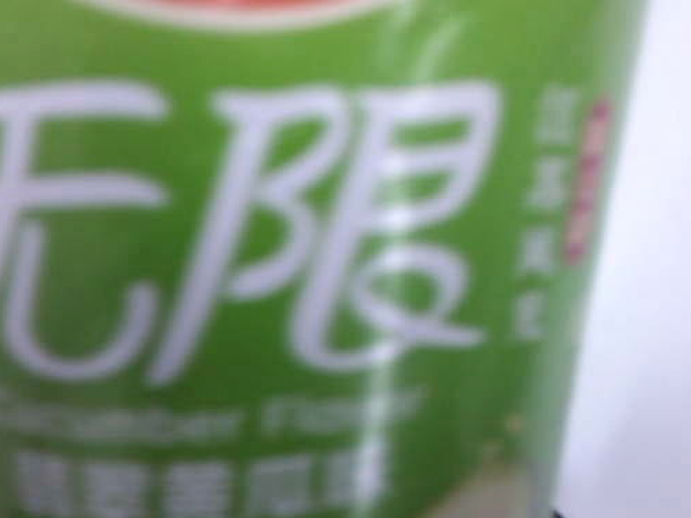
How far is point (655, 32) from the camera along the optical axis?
0.096 metres

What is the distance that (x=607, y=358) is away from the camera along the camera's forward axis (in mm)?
108

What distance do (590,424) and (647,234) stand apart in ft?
0.113

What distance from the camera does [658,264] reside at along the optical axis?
10.3cm

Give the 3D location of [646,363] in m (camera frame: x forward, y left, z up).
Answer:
(0.107, -0.051, -0.018)

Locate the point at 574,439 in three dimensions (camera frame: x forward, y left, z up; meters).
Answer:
(0.111, -0.040, -0.032)

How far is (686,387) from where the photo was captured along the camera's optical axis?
0.352ft

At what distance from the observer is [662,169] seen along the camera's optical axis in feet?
0.329

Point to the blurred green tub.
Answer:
[272, 279]

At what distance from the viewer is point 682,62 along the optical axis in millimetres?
97

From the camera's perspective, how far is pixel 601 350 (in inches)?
4.22

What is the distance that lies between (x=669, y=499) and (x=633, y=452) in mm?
11

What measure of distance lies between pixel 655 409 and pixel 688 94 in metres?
0.052

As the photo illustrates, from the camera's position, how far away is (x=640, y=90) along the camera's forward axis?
0.098 metres

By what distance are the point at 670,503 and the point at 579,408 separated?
24 millimetres
